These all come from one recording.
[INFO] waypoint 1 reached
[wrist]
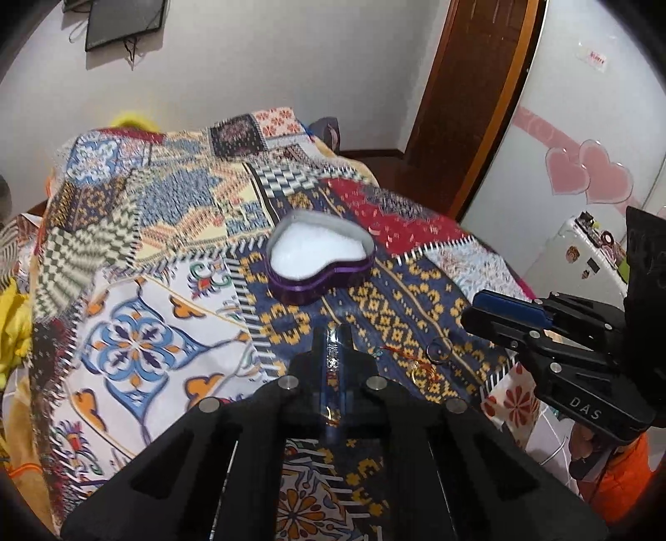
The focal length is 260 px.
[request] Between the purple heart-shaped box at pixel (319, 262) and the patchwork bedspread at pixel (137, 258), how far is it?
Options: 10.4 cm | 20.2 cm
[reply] 20.2 cm
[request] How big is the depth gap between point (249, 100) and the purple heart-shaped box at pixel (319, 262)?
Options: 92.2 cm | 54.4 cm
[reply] 92.2 cm
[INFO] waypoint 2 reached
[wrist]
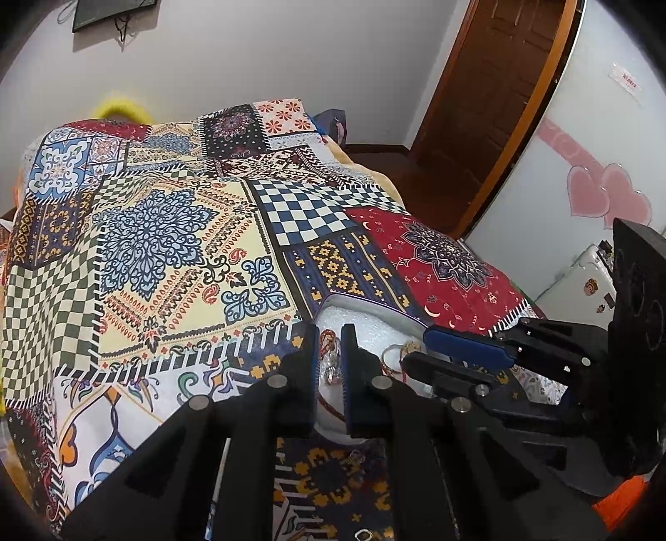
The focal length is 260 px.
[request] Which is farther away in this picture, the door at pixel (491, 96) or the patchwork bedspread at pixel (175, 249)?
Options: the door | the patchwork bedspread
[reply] the door
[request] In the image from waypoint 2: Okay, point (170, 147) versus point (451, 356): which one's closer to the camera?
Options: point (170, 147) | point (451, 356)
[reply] point (451, 356)
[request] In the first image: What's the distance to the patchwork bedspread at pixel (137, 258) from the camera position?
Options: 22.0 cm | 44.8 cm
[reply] 22.0 cm
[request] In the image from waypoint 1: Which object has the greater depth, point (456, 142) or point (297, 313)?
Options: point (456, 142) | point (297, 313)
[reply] point (456, 142)
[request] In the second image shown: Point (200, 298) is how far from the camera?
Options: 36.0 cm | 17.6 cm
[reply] 17.6 cm
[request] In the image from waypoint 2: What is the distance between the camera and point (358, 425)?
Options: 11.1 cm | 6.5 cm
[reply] 6.5 cm
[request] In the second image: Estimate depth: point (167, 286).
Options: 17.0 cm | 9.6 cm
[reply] 17.0 cm
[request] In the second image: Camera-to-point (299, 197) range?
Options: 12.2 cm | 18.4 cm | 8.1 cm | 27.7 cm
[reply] 27.7 cm
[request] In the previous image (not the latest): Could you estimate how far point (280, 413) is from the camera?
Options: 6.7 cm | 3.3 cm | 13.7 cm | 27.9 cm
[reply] 6.7 cm
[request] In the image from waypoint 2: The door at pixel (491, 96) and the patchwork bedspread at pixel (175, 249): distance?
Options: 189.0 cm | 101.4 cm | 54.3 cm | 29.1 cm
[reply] 189.0 cm
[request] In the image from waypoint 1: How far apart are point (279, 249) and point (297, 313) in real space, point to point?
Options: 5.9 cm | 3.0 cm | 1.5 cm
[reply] 5.9 cm
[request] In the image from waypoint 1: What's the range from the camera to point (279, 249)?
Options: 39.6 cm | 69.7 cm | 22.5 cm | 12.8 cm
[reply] 22.5 cm
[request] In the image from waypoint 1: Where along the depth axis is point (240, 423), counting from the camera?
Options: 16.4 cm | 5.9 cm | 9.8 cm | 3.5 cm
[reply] 5.9 cm
